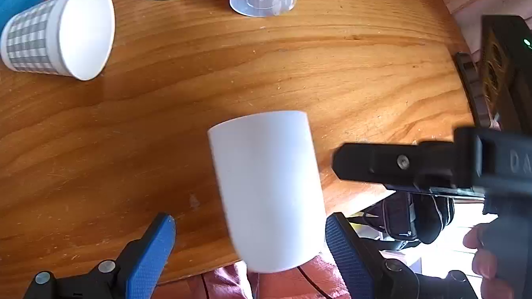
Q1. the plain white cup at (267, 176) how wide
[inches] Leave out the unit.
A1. 2.4

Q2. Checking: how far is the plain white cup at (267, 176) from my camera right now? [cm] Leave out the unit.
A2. 12.9

